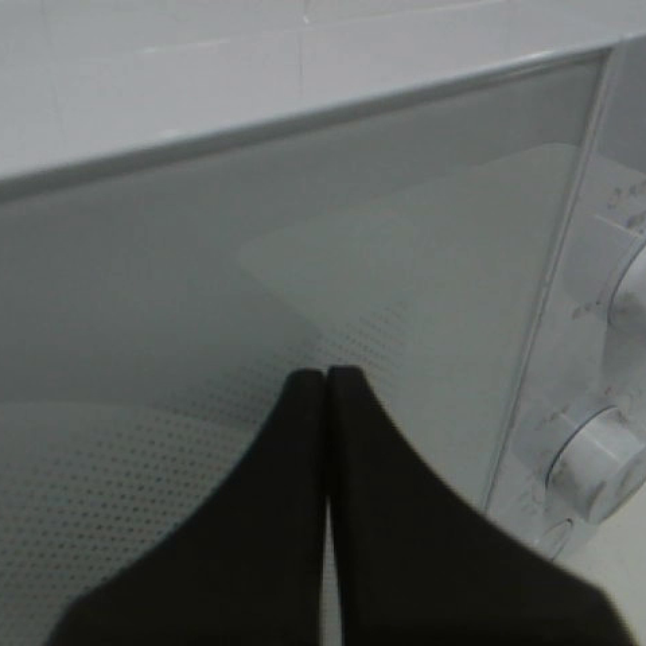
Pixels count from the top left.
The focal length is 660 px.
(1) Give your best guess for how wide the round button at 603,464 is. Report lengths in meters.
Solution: 0.035 meters
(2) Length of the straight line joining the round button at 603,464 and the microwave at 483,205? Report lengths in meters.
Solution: 0.135 meters
